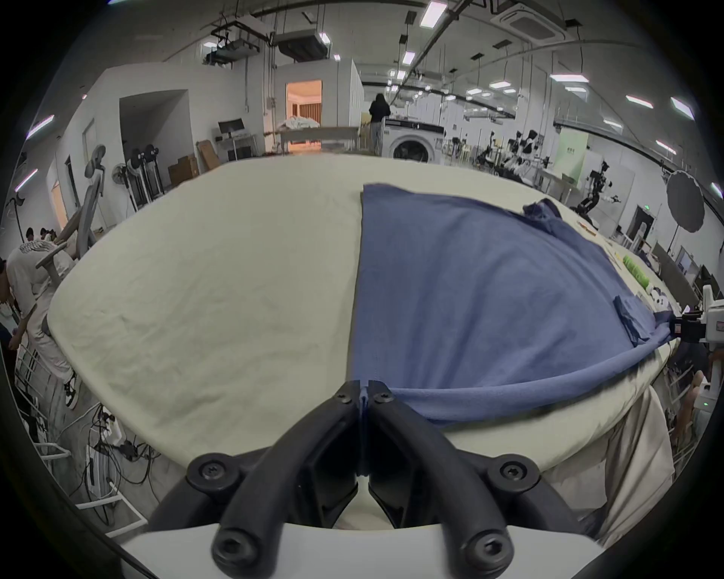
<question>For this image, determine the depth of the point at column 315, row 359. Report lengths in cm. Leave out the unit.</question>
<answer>15.7</answer>
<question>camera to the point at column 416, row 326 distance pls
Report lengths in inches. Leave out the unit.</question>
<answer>7.2</answer>
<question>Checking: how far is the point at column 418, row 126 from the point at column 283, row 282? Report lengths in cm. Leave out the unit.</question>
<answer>213.1</answer>
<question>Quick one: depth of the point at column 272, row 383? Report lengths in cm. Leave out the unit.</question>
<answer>14.0</answer>
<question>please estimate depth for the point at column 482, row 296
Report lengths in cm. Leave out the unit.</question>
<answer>21.3</answer>
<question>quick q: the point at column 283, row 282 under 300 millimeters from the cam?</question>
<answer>Yes</answer>
